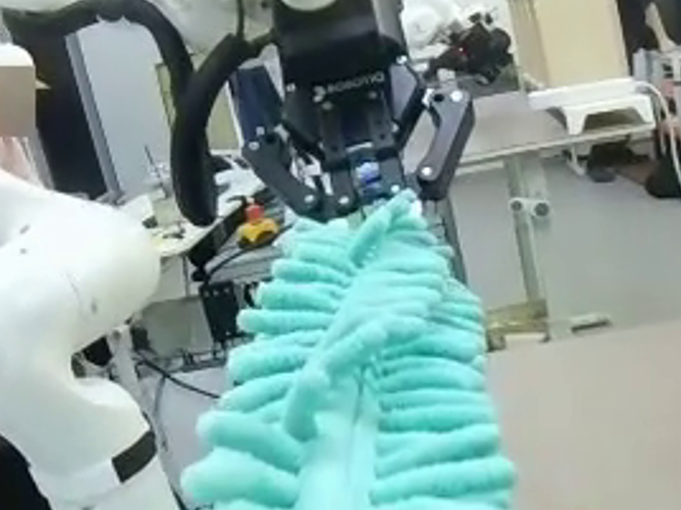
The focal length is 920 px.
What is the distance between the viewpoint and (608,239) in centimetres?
418.9

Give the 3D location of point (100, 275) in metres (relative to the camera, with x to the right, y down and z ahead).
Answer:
(-0.202, 0.013, 0.755)

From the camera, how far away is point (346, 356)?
0.22 m

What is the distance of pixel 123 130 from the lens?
5.23 m

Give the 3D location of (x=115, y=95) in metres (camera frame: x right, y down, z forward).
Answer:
(-1.305, -0.951, 5.190)

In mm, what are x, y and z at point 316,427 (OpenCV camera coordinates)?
(-5, 36, 188)

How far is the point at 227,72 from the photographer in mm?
558

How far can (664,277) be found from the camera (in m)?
3.52

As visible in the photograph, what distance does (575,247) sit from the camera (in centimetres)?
415.2

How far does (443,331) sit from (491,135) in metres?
1.98

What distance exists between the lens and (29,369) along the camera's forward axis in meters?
0.69

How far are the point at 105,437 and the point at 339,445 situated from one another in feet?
1.99

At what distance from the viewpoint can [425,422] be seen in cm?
20.5

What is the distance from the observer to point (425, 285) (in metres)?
0.28

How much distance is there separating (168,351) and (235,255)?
1.344 ft
